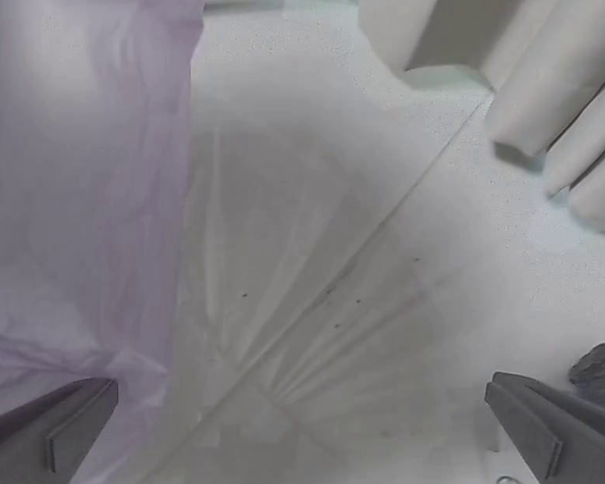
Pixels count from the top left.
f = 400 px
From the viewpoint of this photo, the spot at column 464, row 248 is 299 millimeters away.
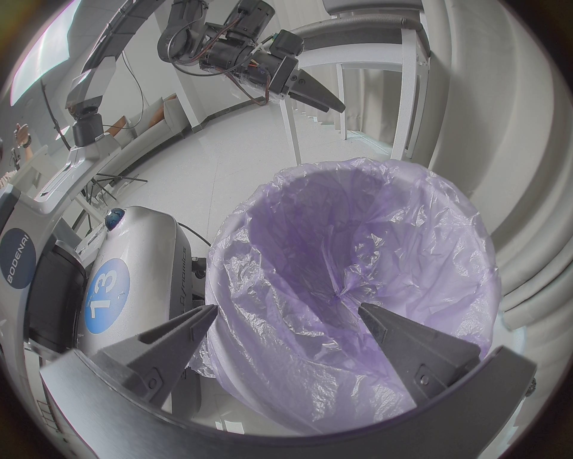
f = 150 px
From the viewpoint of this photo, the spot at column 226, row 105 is 2014 millimeters away.
